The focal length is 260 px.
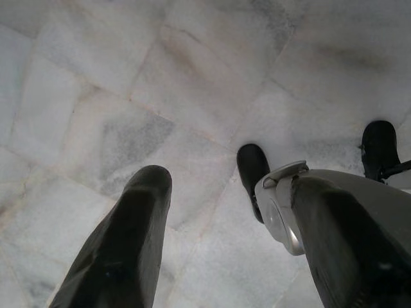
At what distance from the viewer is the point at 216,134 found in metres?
0.642

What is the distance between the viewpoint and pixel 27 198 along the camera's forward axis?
0.712 metres

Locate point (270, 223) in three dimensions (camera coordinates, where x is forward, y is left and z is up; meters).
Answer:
(0.340, -0.083, -0.091)

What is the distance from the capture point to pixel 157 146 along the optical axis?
659 millimetres

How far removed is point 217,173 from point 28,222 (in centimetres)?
53.3

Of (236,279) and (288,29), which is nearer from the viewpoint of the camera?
(288,29)

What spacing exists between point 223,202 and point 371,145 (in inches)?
14.42

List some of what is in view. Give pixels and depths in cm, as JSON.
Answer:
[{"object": "pale marble floor", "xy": [129, 96], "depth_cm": 65.5}]

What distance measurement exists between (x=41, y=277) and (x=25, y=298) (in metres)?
0.083

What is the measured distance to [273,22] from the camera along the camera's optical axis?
60.8 centimetres

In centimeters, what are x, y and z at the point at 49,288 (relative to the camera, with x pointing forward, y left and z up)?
(73.1, 43.2, -37.5)

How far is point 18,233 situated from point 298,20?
0.902m

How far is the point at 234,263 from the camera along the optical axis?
666mm

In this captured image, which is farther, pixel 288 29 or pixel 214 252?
pixel 214 252

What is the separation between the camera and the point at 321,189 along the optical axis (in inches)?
3.30

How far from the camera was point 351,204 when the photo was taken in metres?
0.073

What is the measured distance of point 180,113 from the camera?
64.6cm
